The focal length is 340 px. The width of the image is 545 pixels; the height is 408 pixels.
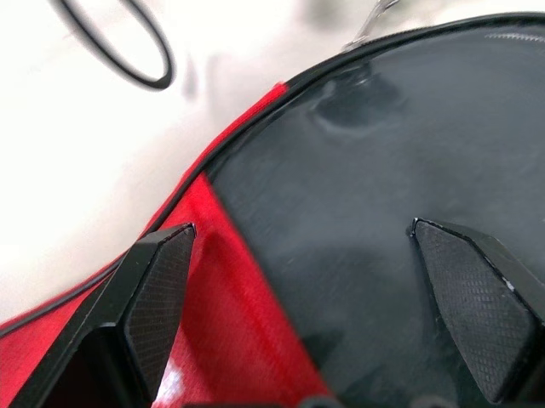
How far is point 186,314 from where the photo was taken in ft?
0.319

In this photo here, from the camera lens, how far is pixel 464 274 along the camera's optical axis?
0.079 meters

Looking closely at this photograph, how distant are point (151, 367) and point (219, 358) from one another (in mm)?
33

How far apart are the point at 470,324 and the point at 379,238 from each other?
3.6 cm

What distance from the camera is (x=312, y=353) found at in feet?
0.297

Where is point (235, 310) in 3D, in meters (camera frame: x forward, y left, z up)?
(0.096, 0.009, -0.031)

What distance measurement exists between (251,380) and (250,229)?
0.149 ft

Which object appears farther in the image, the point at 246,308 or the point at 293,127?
the point at 293,127

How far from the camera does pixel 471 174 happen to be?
0.113 metres

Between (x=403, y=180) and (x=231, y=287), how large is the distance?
6.7 cm

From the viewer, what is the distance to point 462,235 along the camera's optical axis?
0.264 ft

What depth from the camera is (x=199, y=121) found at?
0.536ft

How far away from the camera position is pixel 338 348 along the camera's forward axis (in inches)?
3.60

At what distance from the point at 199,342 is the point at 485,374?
0.070 metres

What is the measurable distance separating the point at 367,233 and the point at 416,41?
0.085 meters

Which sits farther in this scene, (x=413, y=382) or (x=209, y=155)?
(x=209, y=155)

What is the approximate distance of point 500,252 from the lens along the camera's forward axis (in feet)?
0.240

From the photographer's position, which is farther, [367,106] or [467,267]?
[367,106]

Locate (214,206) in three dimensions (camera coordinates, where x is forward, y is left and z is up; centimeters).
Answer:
(11.4, 1.8, -0.1)

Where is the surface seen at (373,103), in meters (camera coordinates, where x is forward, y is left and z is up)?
(0.129, -0.041, 0.039)

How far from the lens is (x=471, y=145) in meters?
0.117
